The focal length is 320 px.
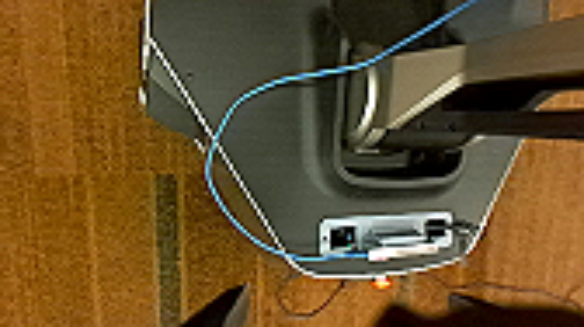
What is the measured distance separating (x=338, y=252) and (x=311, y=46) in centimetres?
26.0

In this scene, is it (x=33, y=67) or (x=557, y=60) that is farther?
(x=33, y=67)

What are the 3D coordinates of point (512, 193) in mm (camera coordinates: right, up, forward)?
(685, -91, 977)

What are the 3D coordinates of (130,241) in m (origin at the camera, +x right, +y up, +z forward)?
(-0.340, -0.164, 0.664)

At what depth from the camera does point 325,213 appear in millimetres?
405

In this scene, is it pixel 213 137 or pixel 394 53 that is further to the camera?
pixel 394 53

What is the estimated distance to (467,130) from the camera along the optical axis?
0.265 metres

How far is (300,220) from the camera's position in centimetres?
39.7

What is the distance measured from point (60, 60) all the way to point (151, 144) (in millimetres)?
218

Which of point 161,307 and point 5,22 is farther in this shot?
point 161,307

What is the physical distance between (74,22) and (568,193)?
1443 millimetres

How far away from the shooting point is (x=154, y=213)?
0.668 metres

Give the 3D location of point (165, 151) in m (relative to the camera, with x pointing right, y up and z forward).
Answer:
(-0.264, 0.026, 0.657)

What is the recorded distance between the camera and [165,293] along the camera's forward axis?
2.284ft

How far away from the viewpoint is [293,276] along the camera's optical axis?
2.557ft

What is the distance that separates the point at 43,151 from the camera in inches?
23.69

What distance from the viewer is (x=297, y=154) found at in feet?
1.275

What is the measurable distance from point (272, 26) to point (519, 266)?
3.681ft

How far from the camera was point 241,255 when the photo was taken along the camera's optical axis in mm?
730

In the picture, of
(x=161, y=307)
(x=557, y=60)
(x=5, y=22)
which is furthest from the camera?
(x=161, y=307)

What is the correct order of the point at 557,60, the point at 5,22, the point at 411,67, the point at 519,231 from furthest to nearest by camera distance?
the point at 519,231
the point at 5,22
the point at 411,67
the point at 557,60

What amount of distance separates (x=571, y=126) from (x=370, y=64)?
0.613 ft

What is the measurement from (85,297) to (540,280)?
1343mm
